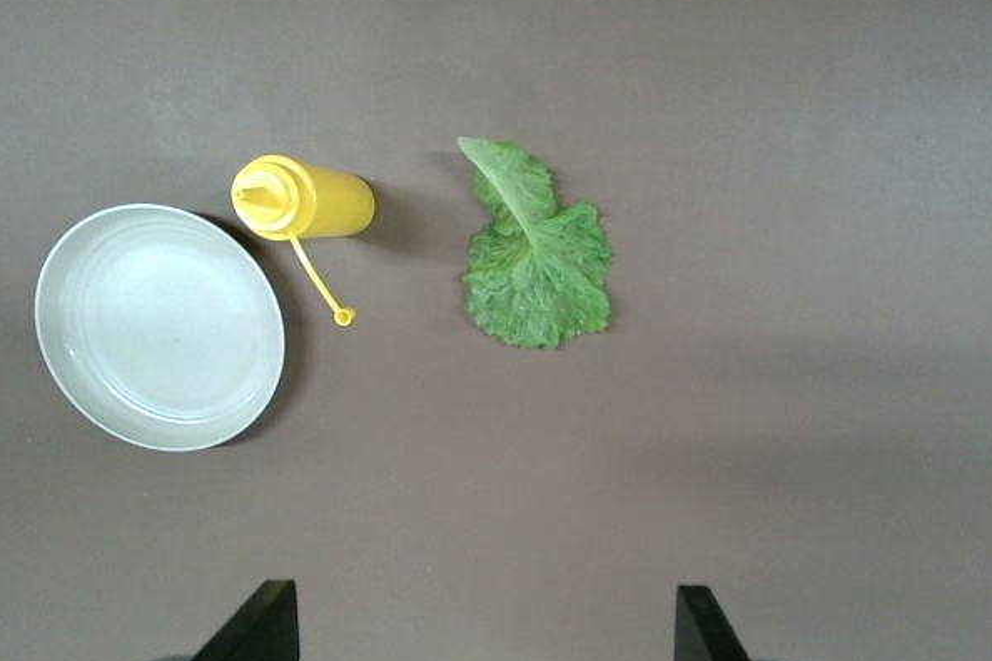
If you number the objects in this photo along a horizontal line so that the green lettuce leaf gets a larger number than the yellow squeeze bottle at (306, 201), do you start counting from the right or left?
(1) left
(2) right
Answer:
1
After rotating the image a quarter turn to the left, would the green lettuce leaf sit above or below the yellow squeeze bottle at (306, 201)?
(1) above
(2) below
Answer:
1
